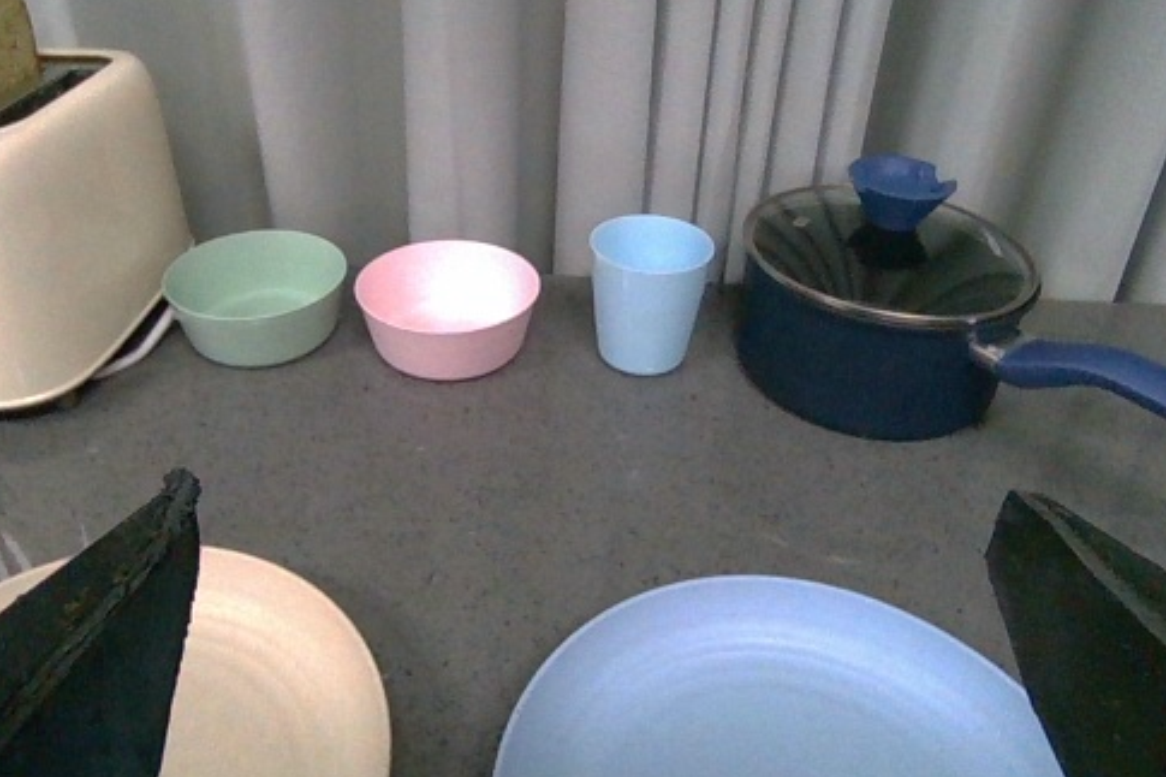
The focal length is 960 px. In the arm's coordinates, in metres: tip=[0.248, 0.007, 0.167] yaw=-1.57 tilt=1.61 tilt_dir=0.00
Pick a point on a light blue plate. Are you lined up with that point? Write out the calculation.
Light blue plate: at (794, 737)
Spot straight below the gripper: below the image
Offset right in the image ≈ 0.099 m
Offset up in the image ≈ 0.178 m
Image right, in the arm's axes = (cos(yaw), sin(yaw)) = (cos(-1.57), sin(-1.57)) = (0.001, -1.000)
Image up, in the arm's axes = (-sin(yaw), cos(yaw)) = (1.000, 0.001)
Move = offset right · image right + offset up · image up = 0.099 · (0.001, -1.000) + 0.178 · (1.000, 0.001) = (0.178, -0.099) m
New position = tip + move = (0.248, 0.007) + (0.178, -0.099) = (0.426, -0.092) m
Distance to move = √(0.178² + (-0.099)²) = 0.204 m
Lined up (within 0.02 m)? 0.204 ≥ 0.02, so no
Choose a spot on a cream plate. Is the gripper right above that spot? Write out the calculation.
Cream plate: at (280, 713)
Spot straight below the gripper: below the image
Offset right in the image ≈ -0.107 m
Offset up in the image ≈ 0.185 m
Image right, in the arm's axes = (cos(yaw), sin(yaw)) = (cos(-1.57), sin(-1.57)) = (0.001, -1.000)
Image up, in the arm's axes = (-sin(yaw), cos(yaw)) = (1.000, 0.001)
Move = offset right · image right + offset up · image up = -0.107 · (0.001, -1.000) + 0.185 · (1.000, 0.001) = (0.185, 0.107) m
New position = tip + move = (0.248, 0.007) + (0.185, 0.107) = (0.433, 0.114) m
Distance to move = √(0.185² + 0.107²) = 0.214 m
Lined up (within 0.02 m)? 0.214 ≥ 0.02, so no
